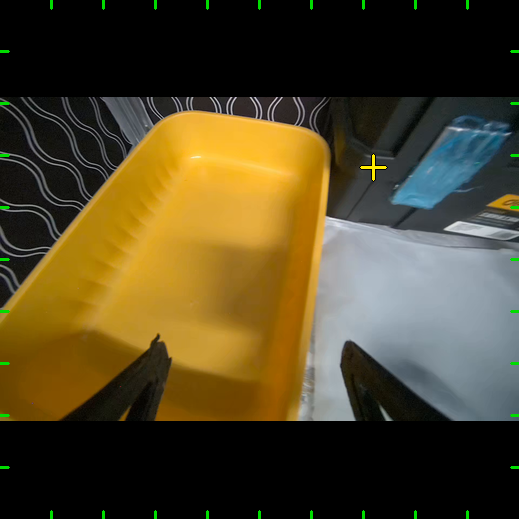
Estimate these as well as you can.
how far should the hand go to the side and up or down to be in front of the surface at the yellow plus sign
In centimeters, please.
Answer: Approximately 11.0 cm to the right and 7.6 cm up.
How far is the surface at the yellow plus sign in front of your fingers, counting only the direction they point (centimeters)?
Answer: 12.1 cm.
